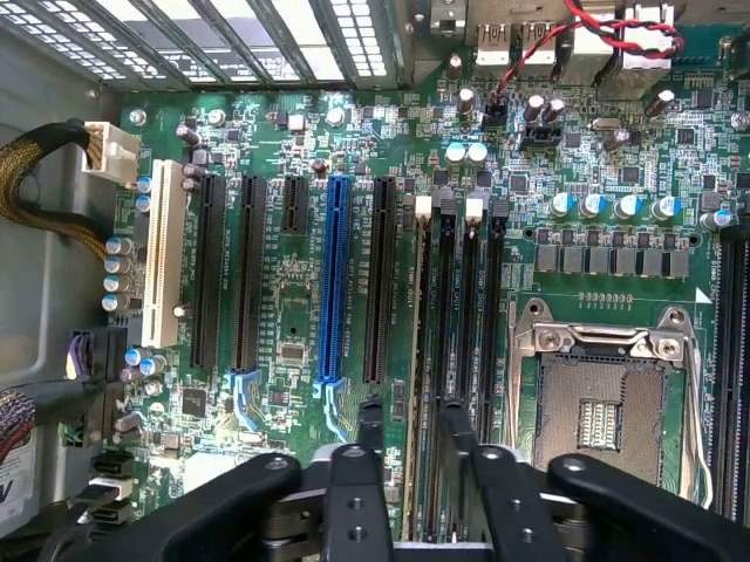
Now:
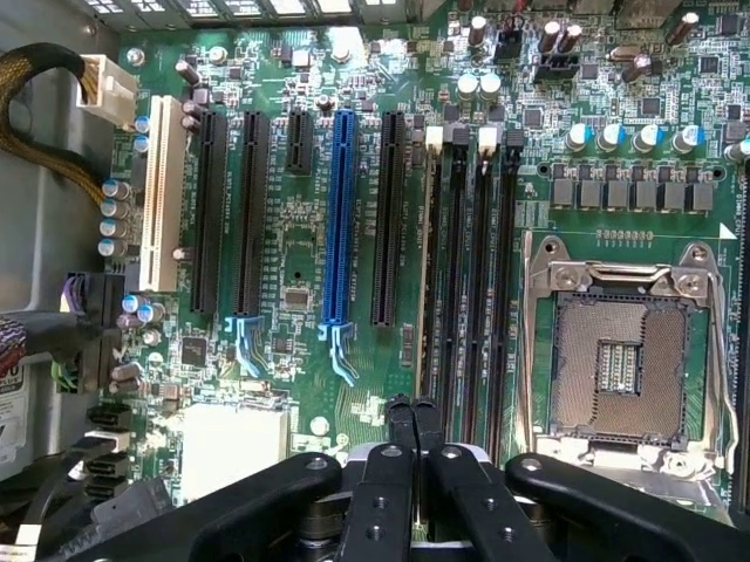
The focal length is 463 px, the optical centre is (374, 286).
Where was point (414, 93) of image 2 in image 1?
[405, 157]
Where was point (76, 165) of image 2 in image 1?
[81, 226]
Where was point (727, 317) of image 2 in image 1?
[702, 378]
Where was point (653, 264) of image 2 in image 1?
[632, 326]
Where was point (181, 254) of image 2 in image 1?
[181, 312]
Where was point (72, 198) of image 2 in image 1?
[76, 256]
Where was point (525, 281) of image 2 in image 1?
[511, 341]
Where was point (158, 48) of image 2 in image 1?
[159, 109]
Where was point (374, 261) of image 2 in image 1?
[366, 319]
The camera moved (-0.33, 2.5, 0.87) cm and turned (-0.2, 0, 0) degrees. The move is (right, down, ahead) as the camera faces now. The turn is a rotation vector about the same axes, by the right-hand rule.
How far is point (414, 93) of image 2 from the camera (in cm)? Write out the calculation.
In image 1: (405, 157)
Lens distortion: small
With the camera's turn undone = (405, 157) rotated by (0.2, 0, 0) degrees = (405, 155)
Parallax in y = 155 - 93 = 62 px
Pixels from centre = 155 - 286 = -131 px
Depth = (focal length * move down - pixels from centre * move ahead) / parallax = (463 * 2.5 - (-131) * 0.87) / 62 = (1157.5 - (-113.97)) / 62 = 1271.47 / 62 = 20.5 cm
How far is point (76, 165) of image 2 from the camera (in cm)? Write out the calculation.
In image 1: (81, 226)
Lens distortion: small
With the camera's turn undone = (81, 226) rotated by (0.2, 0, 0) degrees = (81, 224)
Parallax in y = 224 - 165 = 59 px
Pixels from centre = 224 - 286 = -62 px
Depth = (focal length * move down - pixels from centre * move ahead) / parallax = (463 * 2.5 - (-62) * 0.87) / 59 = (1157.5 - (-53.94)) / 59 = 1211.44 / 59 = 20.5 cm
